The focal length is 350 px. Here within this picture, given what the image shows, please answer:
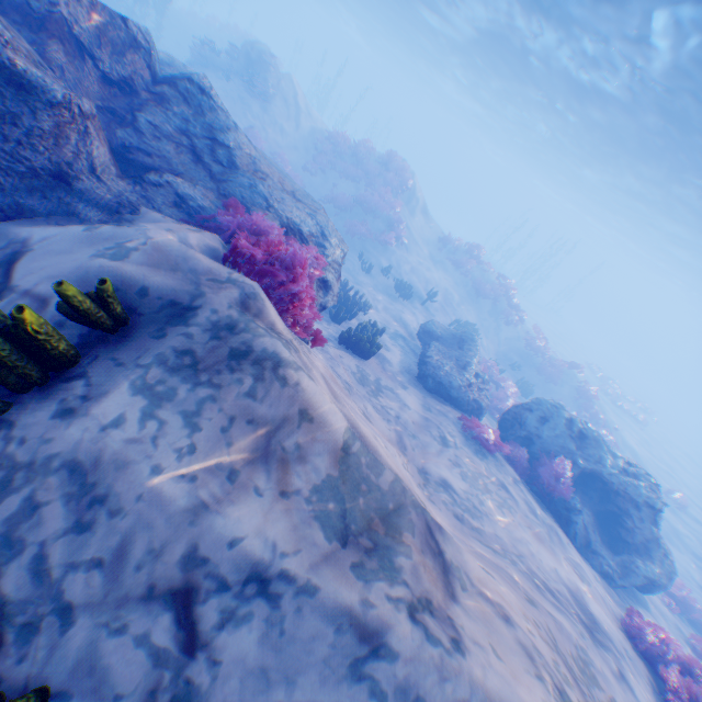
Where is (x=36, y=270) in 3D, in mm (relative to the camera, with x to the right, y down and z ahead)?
(-3377, -866, 3771)

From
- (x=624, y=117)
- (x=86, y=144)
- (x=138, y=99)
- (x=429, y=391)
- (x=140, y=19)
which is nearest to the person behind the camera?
(x=86, y=144)

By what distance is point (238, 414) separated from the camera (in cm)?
304

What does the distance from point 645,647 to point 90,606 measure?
8.91 meters

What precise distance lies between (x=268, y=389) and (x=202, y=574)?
1469mm

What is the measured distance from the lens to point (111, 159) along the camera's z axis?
5508 mm

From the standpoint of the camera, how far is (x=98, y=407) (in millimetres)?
2736

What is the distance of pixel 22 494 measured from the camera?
2.53m

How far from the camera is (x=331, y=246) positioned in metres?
8.32

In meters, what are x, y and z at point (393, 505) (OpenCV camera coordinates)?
(0.42, 1.52, 3.47)

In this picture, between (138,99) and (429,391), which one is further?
(429,391)

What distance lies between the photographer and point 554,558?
6.76 meters

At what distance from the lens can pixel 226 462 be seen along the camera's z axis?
290 cm

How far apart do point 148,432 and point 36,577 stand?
1.15 meters

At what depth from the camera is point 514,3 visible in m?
16.7

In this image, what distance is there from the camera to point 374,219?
21000mm

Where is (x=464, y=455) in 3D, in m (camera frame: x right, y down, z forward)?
(2.65, 2.44, 8.18)

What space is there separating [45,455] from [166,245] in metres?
2.42

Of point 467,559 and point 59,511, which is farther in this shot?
point 467,559

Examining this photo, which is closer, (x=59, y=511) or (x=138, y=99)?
(x=59, y=511)

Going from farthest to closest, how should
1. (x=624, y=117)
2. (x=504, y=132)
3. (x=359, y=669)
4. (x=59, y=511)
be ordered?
(x=504, y=132) → (x=624, y=117) → (x=59, y=511) → (x=359, y=669)

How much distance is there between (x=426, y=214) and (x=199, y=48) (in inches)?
659

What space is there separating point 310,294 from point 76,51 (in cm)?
617
